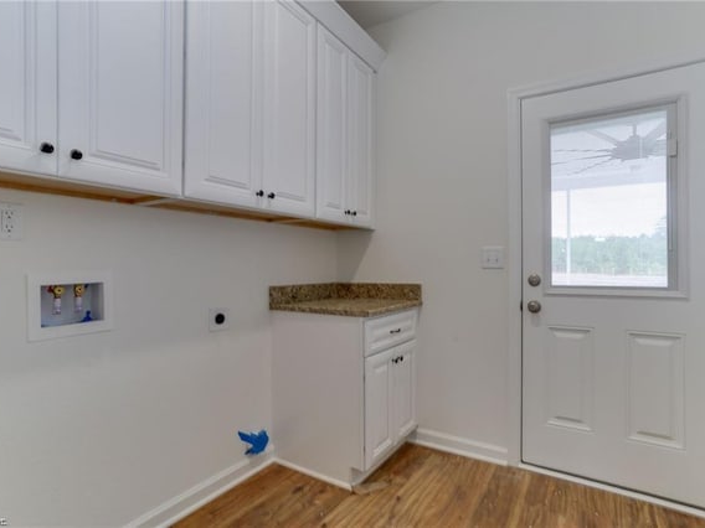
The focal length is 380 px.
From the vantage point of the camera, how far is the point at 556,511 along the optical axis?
171 centimetres

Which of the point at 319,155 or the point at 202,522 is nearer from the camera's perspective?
the point at 202,522

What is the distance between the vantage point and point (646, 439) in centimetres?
182

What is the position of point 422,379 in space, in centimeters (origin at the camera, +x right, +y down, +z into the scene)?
(44, 73, 240)

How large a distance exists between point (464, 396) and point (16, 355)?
6.81 feet

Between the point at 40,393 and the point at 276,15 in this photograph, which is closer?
the point at 40,393

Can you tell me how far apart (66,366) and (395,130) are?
6.92ft

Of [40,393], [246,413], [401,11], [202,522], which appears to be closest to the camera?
[40,393]

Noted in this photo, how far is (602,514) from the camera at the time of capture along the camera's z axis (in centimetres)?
168

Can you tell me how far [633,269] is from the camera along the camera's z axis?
1.84 metres

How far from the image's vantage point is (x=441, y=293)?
2343mm

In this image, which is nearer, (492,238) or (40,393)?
(40,393)

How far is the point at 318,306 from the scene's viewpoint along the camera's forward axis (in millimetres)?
2015

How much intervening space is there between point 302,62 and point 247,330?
1404mm

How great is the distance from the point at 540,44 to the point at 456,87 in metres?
0.48

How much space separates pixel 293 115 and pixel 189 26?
1.93 feet

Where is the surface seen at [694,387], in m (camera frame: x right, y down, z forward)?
(1.55, 0.56, 1.72)

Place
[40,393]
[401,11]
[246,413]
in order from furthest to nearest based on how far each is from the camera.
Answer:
[401,11] > [246,413] > [40,393]

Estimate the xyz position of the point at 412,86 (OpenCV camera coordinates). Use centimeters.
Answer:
(39, -114, 244)

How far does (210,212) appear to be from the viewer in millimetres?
1846

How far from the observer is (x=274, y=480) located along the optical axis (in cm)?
198

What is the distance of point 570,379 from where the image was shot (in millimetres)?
1977

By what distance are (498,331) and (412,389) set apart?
633 millimetres
